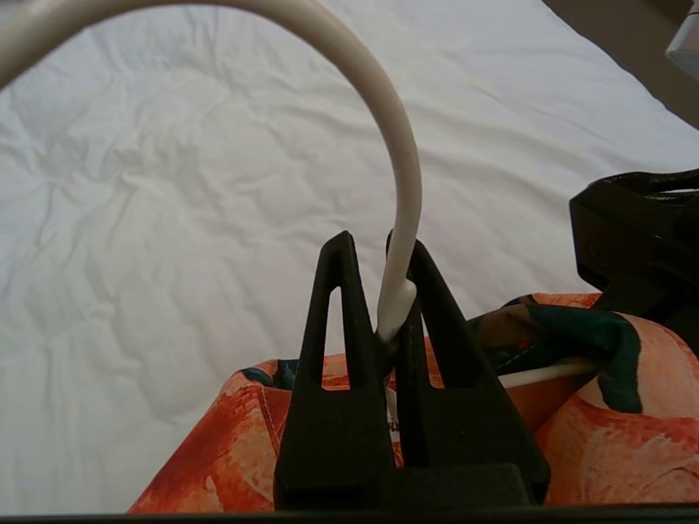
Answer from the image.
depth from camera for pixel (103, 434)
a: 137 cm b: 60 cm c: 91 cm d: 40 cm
d
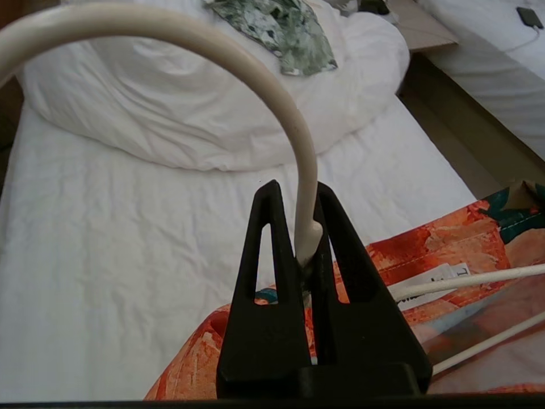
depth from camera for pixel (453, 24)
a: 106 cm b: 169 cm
b
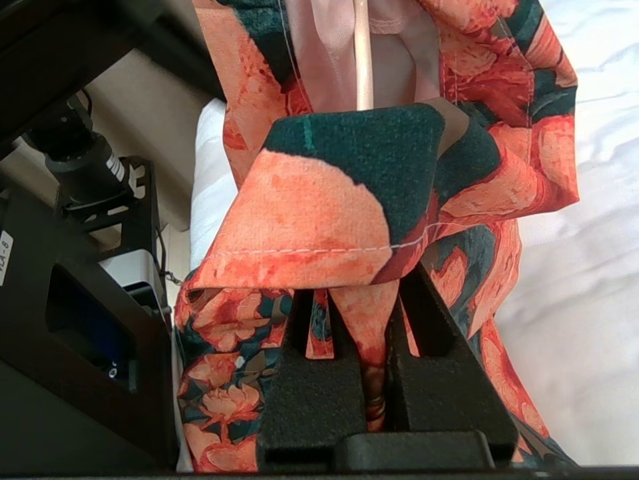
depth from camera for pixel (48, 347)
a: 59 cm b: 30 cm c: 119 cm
b
